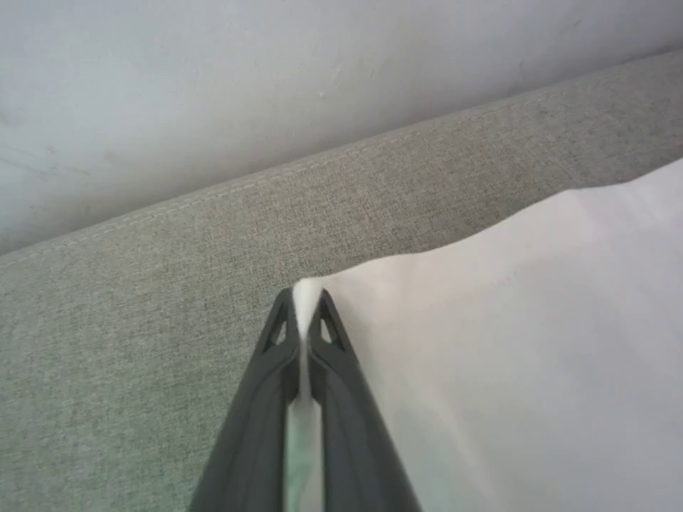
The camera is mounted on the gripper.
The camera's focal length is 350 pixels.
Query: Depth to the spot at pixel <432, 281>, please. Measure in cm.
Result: Roughly 13.2 centimeters from the viewpoint.
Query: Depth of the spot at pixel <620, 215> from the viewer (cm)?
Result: Roughly 14.1 centimeters.
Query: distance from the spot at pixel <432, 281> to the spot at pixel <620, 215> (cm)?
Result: It's about 8.1 centimeters.
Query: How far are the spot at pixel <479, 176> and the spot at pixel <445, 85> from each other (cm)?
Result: Somewhere around 11.9 centimeters.
